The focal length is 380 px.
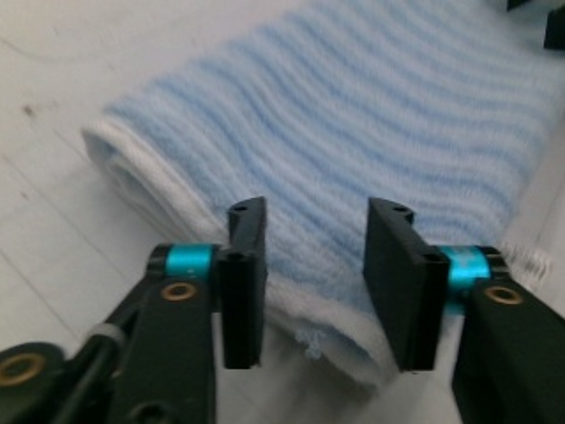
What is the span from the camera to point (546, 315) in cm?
6.4

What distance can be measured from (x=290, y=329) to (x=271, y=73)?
0.107m

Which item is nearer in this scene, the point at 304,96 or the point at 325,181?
the point at 325,181

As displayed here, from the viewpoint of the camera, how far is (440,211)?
0.130 m

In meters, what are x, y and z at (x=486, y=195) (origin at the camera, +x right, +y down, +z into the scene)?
(0.073, -0.006, 0.138)

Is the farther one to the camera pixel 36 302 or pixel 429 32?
pixel 429 32

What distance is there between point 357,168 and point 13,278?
11.6cm

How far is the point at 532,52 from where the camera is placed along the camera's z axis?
20.7 cm

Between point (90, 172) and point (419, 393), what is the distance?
130 mm

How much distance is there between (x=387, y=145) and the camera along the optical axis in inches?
6.18

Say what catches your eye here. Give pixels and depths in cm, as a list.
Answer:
- towel (364,115): 16.6 cm

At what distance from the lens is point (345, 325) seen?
90 mm

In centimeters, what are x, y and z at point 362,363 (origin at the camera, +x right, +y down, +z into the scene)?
(2.0, 3.7, 9.3)

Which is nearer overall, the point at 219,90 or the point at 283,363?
the point at 283,363

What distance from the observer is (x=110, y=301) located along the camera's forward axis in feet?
0.364

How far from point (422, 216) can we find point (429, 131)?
0.184 feet

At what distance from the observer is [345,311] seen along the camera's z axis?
94 mm

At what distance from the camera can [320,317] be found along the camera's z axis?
0.091 m
